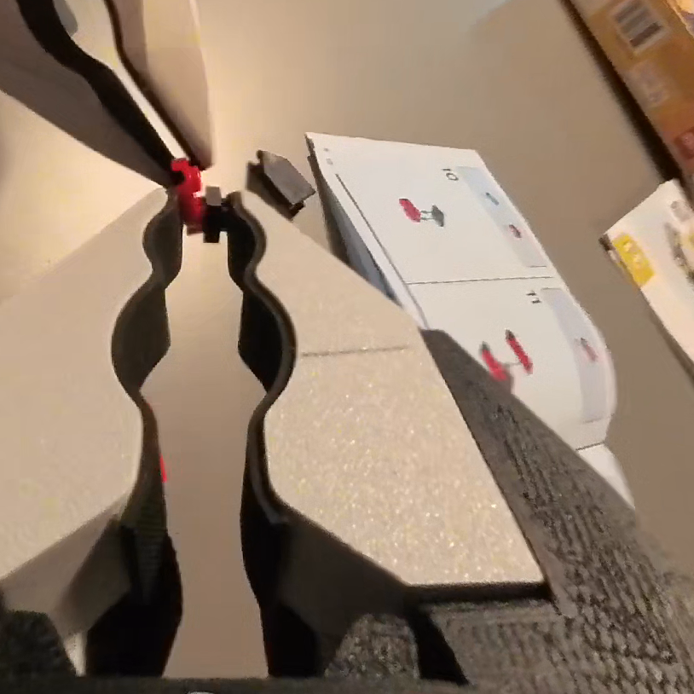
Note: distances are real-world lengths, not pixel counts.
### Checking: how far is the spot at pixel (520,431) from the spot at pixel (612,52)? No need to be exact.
About 43 centimeters.

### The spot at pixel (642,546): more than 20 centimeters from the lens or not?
Nope.

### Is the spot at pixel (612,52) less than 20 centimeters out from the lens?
Nope.

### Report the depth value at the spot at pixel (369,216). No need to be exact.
About 25 centimeters.

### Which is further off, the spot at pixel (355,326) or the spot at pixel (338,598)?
The spot at pixel (355,326).

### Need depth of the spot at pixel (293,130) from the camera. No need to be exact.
About 25 centimeters.

